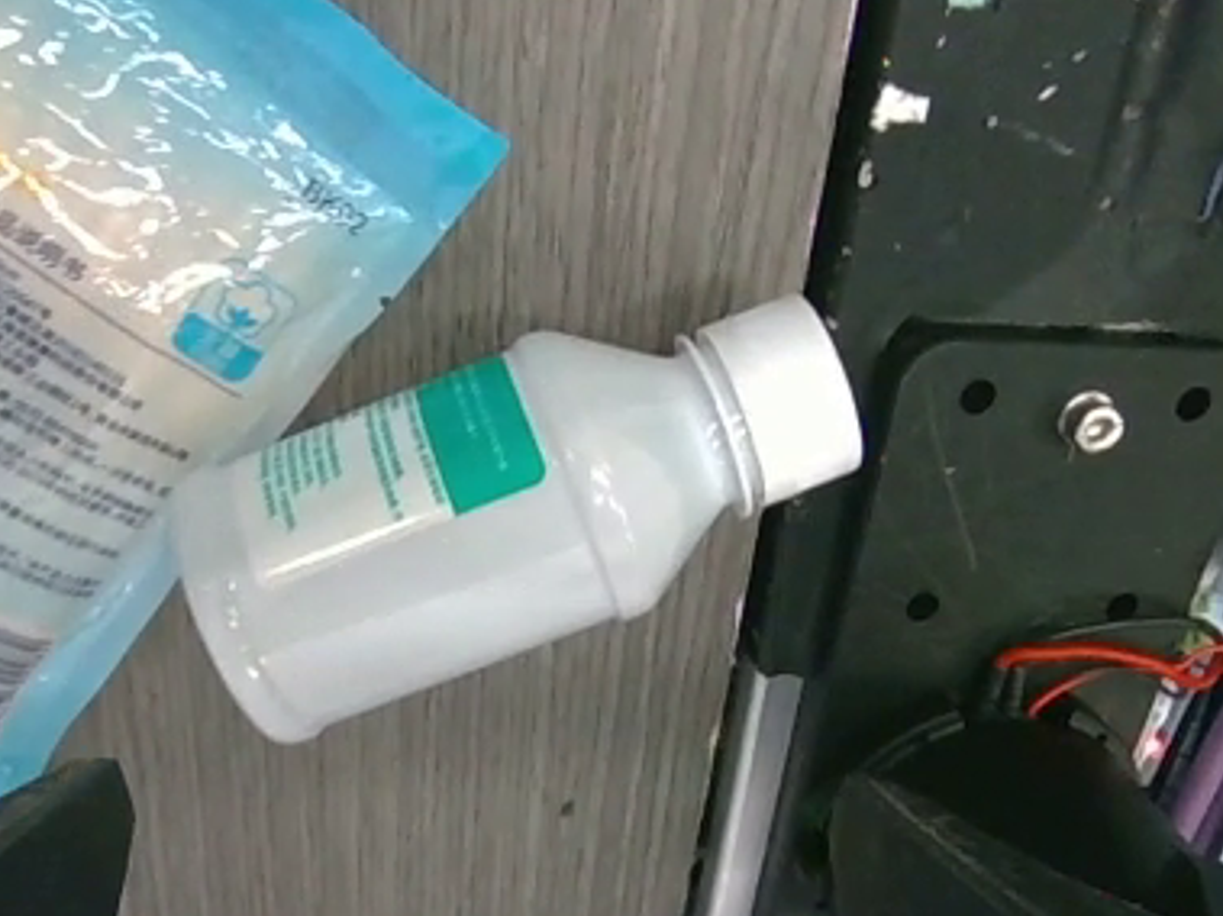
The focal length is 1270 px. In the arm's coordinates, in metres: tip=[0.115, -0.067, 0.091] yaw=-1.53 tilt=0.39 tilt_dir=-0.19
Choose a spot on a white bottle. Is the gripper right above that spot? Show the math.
White bottle: at (511, 504)
Going straight down, the gripper lands at: (453, 629)
Error right in the image ≈ 0.008 m
Error up in the image ≈ 0.020 m
Image right, in the arm's axes = (cos(yaw), sin(yaw)) = (cos(-1.53), sin(-1.53)) = (0.041, -0.999)
Image up, in the arm's axes = (-sin(yaw), cos(yaw)) = (0.999, 0.041)
Move = error right × image right + error up × image up = 0.008 × (0.041, -0.999) + 0.020 × (0.999, 0.041) = (0.020, -0.007) m
Target = tip + move = (0.115, -0.067) + (0.020, -0.007) = (0.135, -0.074) m
Distance to move = √(0.020² + (-0.007)²) = 0.021 m
Lined up (within 0.02 m)? 0.021 ≥ 0.02, so no
